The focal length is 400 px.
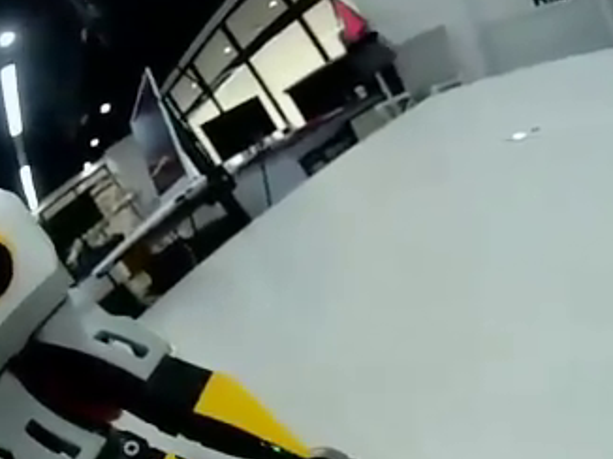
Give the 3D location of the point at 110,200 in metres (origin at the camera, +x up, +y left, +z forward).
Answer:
(0.389, 2.159, 4.039)

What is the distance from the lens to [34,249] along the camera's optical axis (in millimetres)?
125

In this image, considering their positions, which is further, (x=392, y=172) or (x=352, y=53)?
(x=352, y=53)

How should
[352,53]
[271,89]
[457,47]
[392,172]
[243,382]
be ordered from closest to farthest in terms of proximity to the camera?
[243,382] < [392,172] < [457,47] < [352,53] < [271,89]

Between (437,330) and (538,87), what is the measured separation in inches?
23.84

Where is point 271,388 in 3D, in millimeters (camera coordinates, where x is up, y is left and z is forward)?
(-95, 21, 224)

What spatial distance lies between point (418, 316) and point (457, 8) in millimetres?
2160

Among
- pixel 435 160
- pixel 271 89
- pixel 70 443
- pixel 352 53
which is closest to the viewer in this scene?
pixel 70 443

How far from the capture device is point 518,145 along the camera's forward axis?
0.381 meters

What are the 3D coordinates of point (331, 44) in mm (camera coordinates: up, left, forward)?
(1574, -213, 3101)

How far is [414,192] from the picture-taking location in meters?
0.405

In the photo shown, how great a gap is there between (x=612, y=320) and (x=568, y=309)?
0.025 m

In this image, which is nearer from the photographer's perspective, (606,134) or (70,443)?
(70,443)

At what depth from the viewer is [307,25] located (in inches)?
124.01

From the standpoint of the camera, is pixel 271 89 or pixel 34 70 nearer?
pixel 34 70

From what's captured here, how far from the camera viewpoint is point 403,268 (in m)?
0.276

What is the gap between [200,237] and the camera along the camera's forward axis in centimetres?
264.0

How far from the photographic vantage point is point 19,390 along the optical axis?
113 mm

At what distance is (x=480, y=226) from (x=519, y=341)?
12.9 centimetres

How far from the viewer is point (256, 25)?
3.474m

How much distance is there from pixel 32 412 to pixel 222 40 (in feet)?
14.185

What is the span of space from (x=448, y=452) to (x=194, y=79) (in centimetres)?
474.1

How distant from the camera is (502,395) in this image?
5.35 inches
